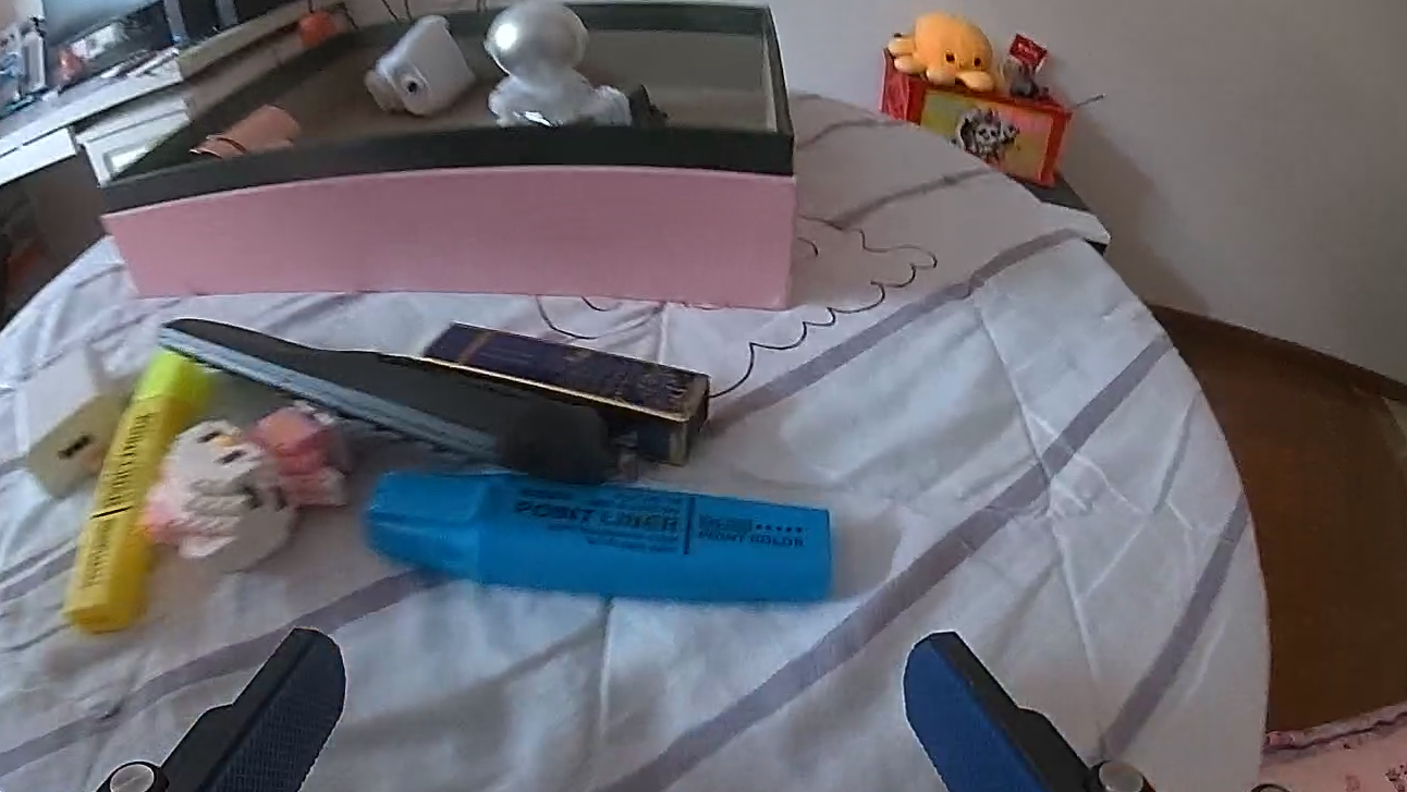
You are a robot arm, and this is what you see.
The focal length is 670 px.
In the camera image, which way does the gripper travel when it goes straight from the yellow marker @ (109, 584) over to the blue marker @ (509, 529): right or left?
right
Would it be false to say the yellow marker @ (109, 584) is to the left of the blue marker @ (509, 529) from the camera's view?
no
